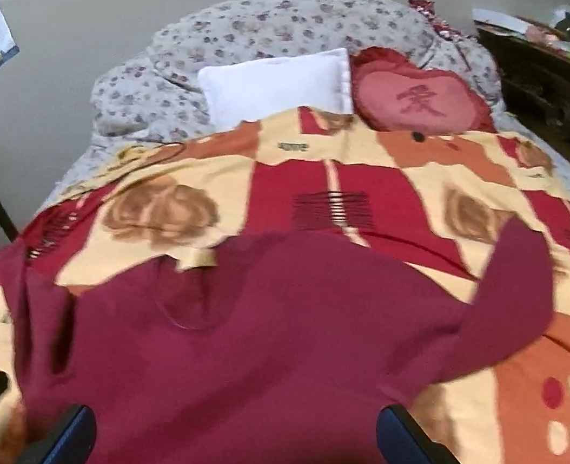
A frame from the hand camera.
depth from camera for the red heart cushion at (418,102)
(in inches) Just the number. 32
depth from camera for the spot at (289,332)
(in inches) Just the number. 11
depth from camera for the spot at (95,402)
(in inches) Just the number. 10
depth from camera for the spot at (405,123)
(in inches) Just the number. 32
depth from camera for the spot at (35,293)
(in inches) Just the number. 13
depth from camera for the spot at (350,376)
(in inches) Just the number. 10
